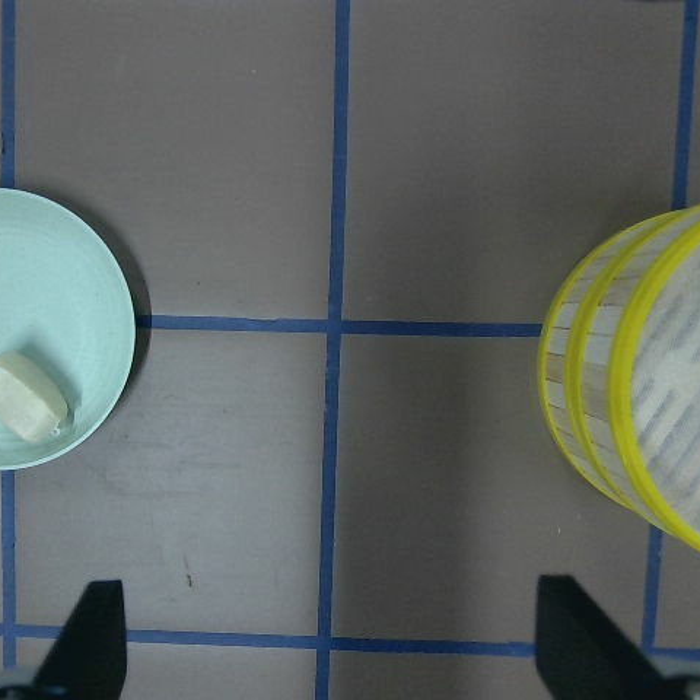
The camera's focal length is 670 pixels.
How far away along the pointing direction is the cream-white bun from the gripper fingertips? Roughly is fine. 300 mm
